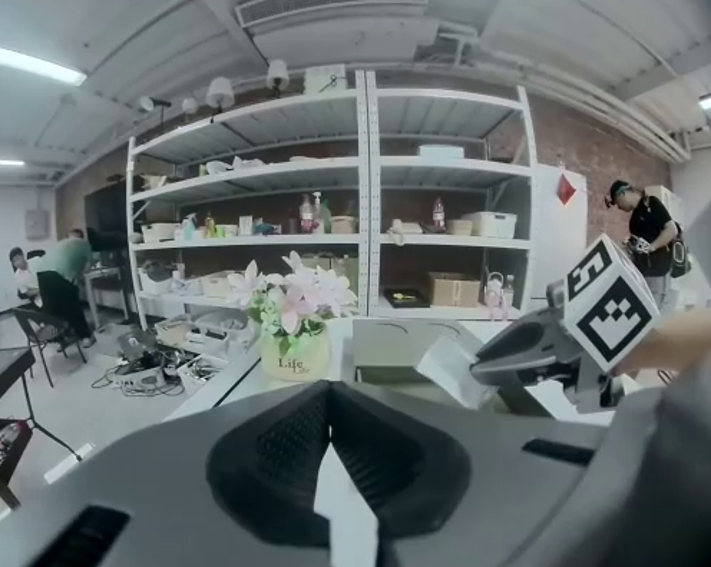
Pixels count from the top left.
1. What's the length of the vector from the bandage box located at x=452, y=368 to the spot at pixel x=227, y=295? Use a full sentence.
The bandage box located at x=452, y=368 and the spot at pixel x=227, y=295 are 1.46 meters apart.
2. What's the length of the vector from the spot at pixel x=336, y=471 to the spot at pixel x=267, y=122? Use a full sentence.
The spot at pixel x=336, y=471 and the spot at pixel x=267, y=122 are 1.77 meters apart.
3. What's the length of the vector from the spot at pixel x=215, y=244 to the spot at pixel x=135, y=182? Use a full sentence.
The spot at pixel x=215, y=244 and the spot at pixel x=135, y=182 are 1.16 meters apart.
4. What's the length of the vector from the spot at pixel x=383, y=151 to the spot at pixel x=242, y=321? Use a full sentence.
The spot at pixel x=383, y=151 and the spot at pixel x=242, y=321 are 1.80 meters apart.
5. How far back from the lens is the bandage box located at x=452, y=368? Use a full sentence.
From the look of it, the bandage box located at x=452, y=368 is 0.24 meters from the camera.
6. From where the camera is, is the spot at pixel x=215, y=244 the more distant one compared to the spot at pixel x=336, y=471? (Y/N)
Y.
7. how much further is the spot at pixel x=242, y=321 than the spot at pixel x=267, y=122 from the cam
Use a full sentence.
The camera's distance to the spot at pixel x=242, y=321 is greater than its distance to the spot at pixel x=267, y=122 by 0.34 meters.
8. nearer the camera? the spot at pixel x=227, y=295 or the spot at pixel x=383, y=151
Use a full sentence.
For the spot at pixel x=227, y=295 versus the spot at pixel x=383, y=151, closer to the camera is the spot at pixel x=227, y=295.
